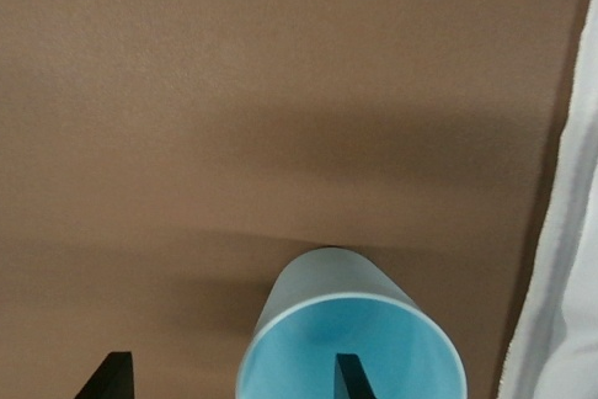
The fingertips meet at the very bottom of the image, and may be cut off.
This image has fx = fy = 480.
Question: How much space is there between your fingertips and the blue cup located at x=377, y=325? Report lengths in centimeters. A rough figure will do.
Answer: 9 cm.

